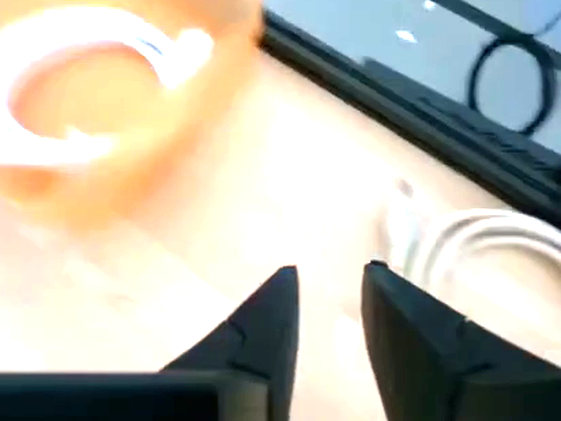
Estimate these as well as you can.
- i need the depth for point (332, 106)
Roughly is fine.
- Around 317 mm
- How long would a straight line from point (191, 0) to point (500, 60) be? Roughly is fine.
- Around 1346 mm
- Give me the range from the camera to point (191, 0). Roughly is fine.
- Around 324 mm
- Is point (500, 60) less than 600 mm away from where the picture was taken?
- No
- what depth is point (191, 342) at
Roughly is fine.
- Around 254 mm
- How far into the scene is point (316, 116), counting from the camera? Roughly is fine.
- Around 313 mm
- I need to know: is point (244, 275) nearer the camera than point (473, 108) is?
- Yes
